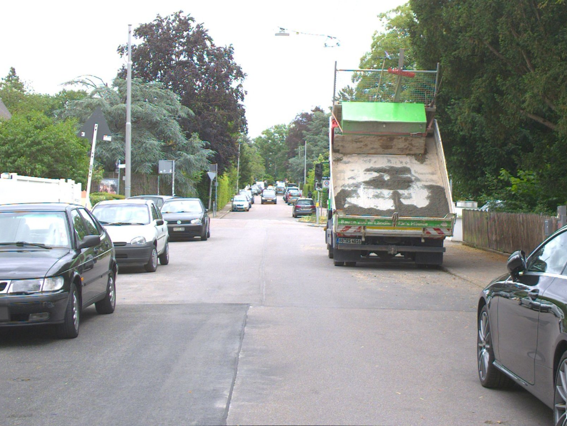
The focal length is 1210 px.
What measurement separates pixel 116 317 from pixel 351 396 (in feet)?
21.0

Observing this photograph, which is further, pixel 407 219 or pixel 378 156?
pixel 378 156

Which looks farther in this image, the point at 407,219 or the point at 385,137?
the point at 385,137

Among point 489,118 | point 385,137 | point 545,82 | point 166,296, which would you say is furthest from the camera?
point 489,118

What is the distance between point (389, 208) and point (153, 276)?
219 inches

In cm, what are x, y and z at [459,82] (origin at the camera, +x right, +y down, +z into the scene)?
(412, -303, 2842)

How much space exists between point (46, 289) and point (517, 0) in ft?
53.9

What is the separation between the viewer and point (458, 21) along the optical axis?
27.2 meters

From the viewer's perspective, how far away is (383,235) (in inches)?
974

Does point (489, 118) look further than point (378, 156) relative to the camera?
Yes

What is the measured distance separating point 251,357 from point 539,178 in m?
20.7

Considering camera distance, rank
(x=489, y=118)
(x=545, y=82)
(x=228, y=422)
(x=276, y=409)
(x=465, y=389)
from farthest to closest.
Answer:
(x=489, y=118) → (x=545, y=82) → (x=465, y=389) → (x=276, y=409) → (x=228, y=422)

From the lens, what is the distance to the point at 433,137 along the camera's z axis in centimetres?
2695

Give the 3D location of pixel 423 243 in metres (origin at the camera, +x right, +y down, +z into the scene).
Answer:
(2.87, 0.63, 24.97)

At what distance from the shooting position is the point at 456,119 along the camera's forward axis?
108 feet

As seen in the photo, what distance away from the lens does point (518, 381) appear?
8.77 meters

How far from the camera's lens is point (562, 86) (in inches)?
935

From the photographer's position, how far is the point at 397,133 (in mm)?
26958

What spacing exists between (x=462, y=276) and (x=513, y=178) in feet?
25.5

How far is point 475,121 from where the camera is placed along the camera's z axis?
26816 millimetres

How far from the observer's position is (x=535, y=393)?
30.4 feet

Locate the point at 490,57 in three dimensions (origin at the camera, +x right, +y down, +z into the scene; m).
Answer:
(4.84, -3.59, 28.32)

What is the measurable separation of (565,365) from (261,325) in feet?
24.2
